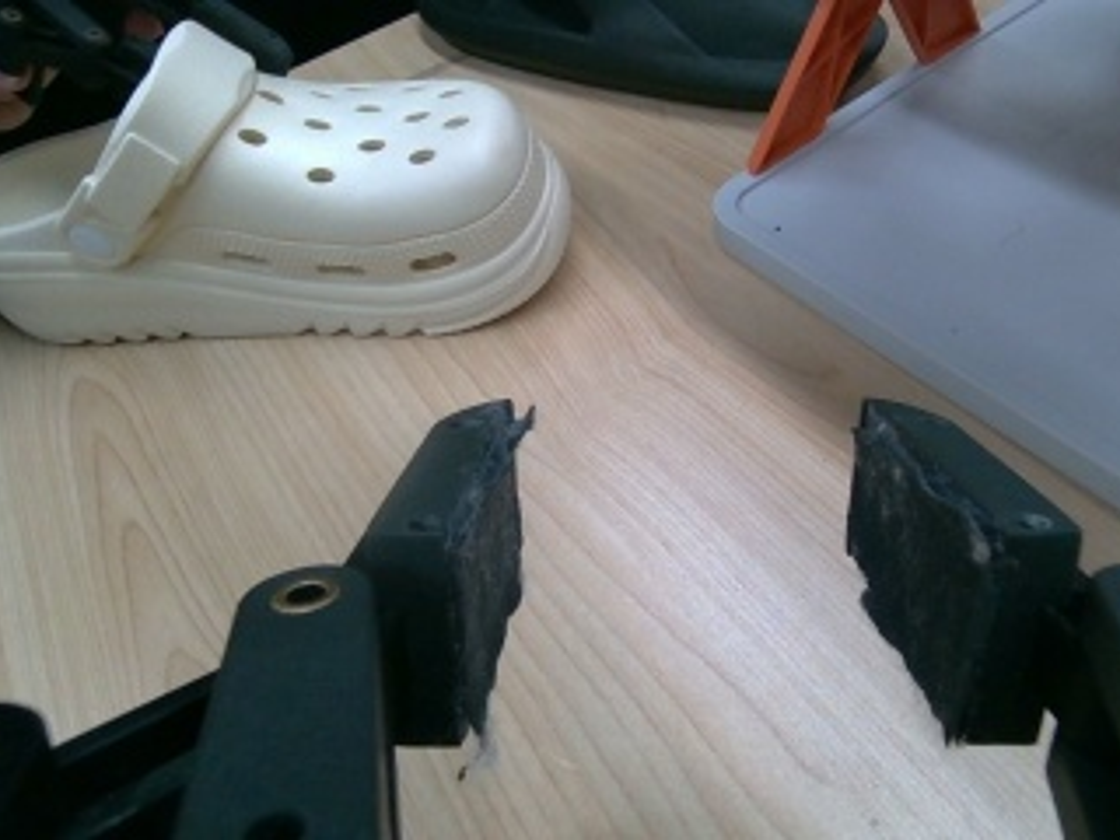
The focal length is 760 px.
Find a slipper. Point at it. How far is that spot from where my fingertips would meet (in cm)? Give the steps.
Where the fingertips would meet: at (685, 464), depth ≈ 11.2 cm
Slipper: at (288, 204), depth ≈ 26.4 cm
Forward = object depth - fingertip depth = 26.4 - 11.2 = 15.2 cm
Right of the fingertips ≈ -12.6 cm
Down from the fingertips ≈ -8.1 cm
Distance = sqrt(forward^2 + right^2 + down^2) = sqrt(15.2^2 + (-12.6)^2 + (-8.1)^2) = 21.3 cm
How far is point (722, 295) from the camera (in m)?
0.292
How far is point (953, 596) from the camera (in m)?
0.077
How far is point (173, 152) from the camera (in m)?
0.250
